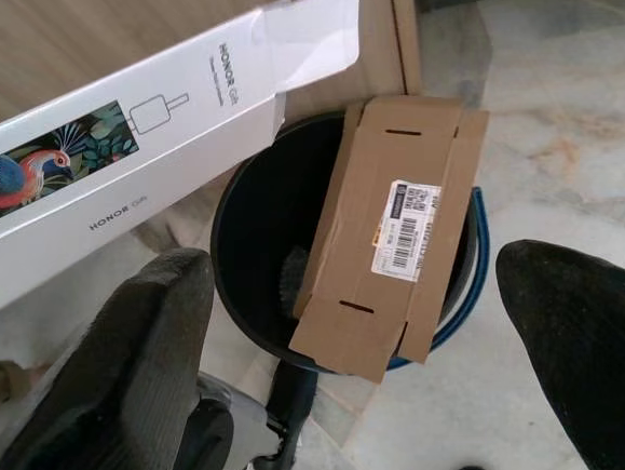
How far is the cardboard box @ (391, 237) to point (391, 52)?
7.4 inches.
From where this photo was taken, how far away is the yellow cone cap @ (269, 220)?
I can't find the yellow cone cap in this picture.
